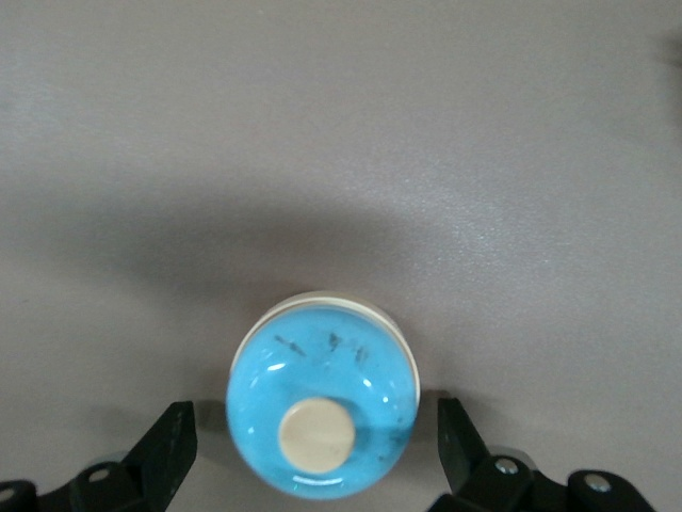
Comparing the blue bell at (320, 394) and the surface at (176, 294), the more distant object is the surface at (176, 294).
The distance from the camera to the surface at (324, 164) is 14.1 cm.
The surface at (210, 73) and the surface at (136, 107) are 2.8 cm apart.
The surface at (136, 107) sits 14.1 cm from the camera.
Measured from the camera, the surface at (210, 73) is 14.0 cm away.
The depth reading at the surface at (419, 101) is 14.0 cm.
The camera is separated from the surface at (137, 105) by 14.1 cm.
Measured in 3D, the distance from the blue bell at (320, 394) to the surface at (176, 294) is 6.6 cm.
